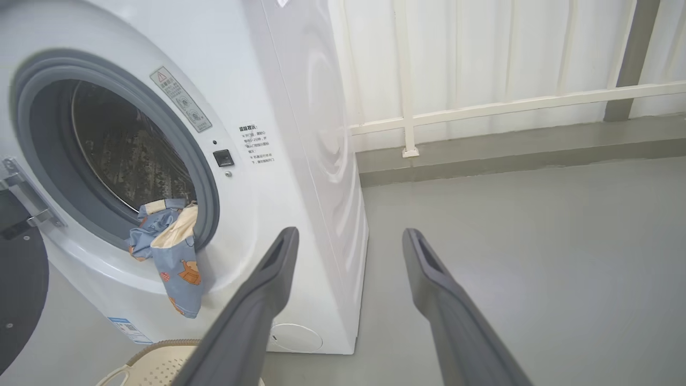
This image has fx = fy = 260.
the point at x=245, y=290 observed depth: 0.08 meters
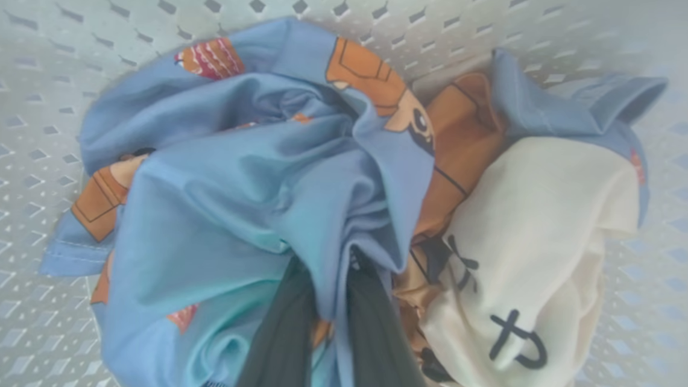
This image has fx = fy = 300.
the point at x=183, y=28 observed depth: 0.09 meters
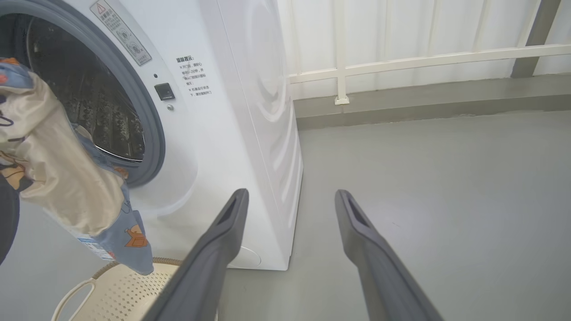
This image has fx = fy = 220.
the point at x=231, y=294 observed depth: 0.54 meters
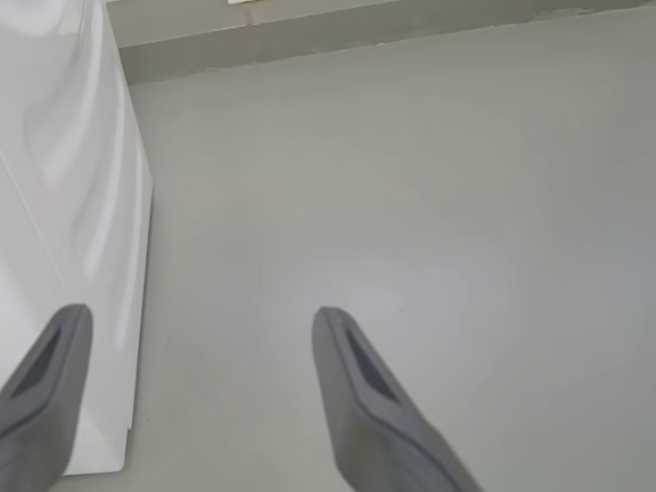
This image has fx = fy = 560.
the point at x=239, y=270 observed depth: 0.67 meters
